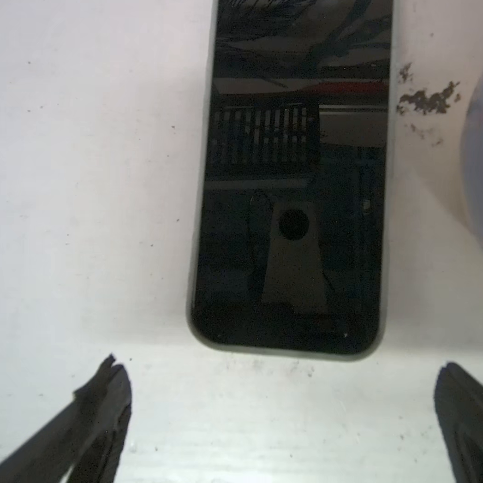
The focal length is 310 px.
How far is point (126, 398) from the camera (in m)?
0.093
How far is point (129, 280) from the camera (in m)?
0.129
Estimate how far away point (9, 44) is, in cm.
13.9
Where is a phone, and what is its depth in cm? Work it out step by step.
Position in the image: (288, 245)
Edges: (205, 143), (386, 157)
Apparent size = √((386 − 205)² + (157 − 143)²) = 182 px
Real size ≈ 7.4 cm
Depth = focal length × real size / apparent size = 310 × 7.4 / 182 = 12.6 cm
